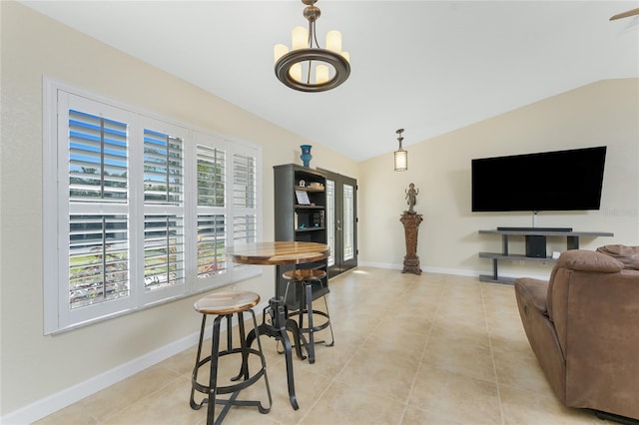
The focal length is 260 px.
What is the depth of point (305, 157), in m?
3.641
